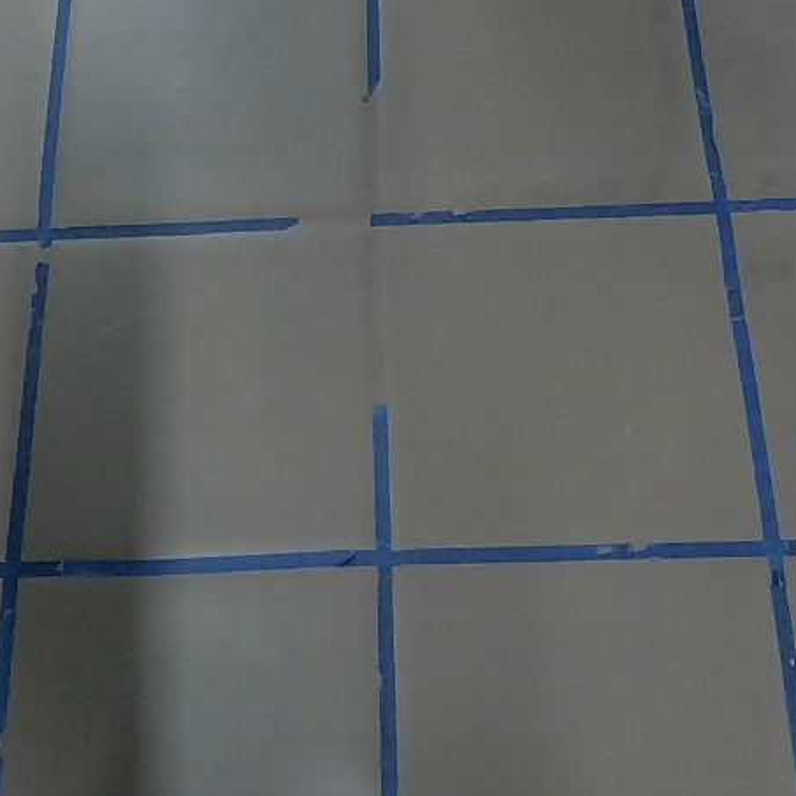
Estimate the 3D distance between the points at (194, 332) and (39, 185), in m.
0.17
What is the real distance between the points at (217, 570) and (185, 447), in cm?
8.5
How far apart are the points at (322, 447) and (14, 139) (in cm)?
33.9
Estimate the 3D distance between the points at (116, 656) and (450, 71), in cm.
48.0
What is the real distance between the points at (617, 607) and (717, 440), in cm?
12.8
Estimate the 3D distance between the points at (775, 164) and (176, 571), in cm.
50.6
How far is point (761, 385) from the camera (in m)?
0.82
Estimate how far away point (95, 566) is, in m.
0.80
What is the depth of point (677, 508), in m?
0.79
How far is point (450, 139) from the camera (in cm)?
90.5
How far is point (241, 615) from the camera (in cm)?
77.5
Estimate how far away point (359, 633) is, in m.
0.77
